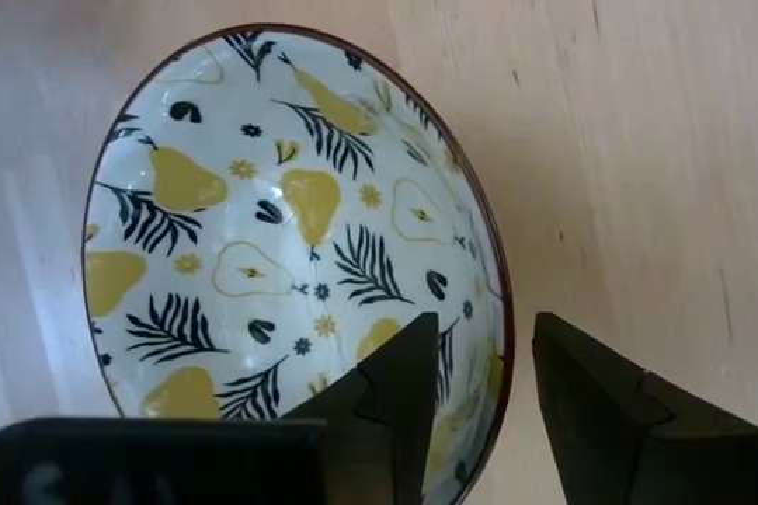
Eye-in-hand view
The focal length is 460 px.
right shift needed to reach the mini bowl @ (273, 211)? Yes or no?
No.
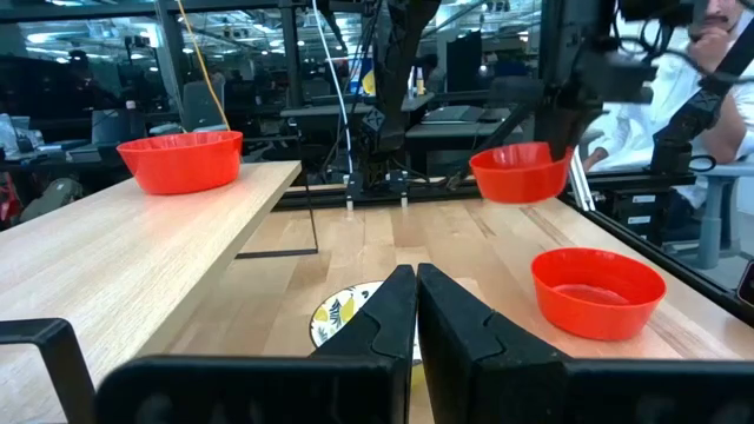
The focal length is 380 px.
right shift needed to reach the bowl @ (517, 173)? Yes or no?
Yes.
